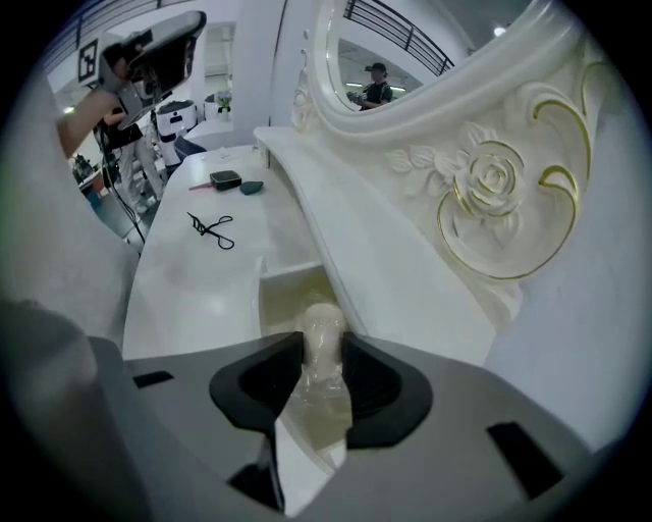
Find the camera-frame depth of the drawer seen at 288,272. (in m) About 0.127 m from the camera.
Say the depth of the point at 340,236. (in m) 0.149 m from the camera.
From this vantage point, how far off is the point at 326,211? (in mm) It's 169 mm away.
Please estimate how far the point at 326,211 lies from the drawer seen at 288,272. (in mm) Straight line: 83 mm.
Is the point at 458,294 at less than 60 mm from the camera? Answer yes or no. No
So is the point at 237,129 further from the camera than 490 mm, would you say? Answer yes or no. Yes
